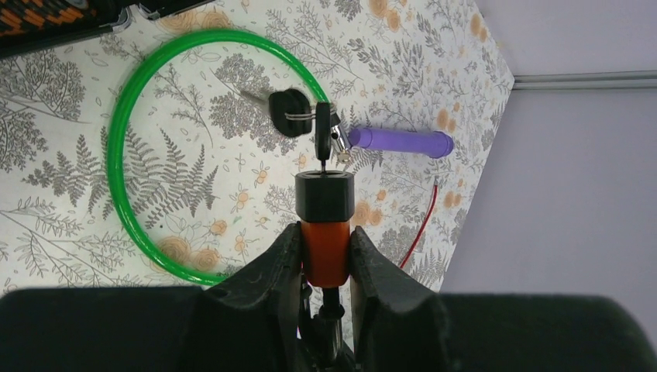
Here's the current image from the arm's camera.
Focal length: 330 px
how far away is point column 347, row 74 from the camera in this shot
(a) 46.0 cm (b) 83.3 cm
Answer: (a)
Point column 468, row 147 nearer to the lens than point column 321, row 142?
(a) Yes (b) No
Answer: (b)
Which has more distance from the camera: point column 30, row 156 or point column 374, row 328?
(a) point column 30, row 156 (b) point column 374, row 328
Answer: (a)
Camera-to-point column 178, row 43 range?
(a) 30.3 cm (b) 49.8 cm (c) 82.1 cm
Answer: (a)
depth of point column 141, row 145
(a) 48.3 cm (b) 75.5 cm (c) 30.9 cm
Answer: (c)
